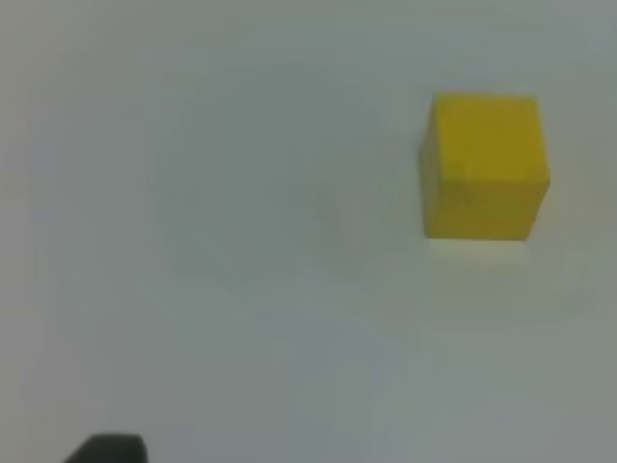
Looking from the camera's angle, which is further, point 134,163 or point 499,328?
point 134,163

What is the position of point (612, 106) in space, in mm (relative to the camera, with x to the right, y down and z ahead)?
(126, -52, 458)

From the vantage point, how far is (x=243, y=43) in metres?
0.46

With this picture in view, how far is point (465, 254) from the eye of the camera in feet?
1.35

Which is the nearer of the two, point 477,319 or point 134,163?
point 477,319

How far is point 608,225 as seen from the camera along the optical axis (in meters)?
0.42

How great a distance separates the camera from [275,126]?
1.442 feet

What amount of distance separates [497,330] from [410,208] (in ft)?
0.19

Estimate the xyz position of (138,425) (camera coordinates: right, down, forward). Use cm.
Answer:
(-5.4, 6.2, 36.6)

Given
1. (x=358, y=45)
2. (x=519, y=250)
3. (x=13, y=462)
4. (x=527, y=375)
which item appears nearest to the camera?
(x=13, y=462)

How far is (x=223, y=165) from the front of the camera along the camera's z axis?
42.7cm

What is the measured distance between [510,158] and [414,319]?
0.07 meters

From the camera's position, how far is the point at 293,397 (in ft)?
1.23

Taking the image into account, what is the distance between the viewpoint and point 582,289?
0.41 metres

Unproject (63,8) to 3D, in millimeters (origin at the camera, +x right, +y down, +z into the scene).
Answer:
(-100, -92, 467)

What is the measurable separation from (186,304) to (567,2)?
0.23 m

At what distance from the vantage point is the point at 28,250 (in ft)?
1.31

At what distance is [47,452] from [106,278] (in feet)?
0.21

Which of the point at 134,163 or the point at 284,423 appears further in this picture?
the point at 134,163

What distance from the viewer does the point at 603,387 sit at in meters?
0.38

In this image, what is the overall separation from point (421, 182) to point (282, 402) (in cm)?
10.6

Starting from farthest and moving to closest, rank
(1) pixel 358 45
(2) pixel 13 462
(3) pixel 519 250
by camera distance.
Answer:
(1) pixel 358 45, (3) pixel 519 250, (2) pixel 13 462

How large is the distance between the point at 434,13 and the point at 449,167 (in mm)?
119
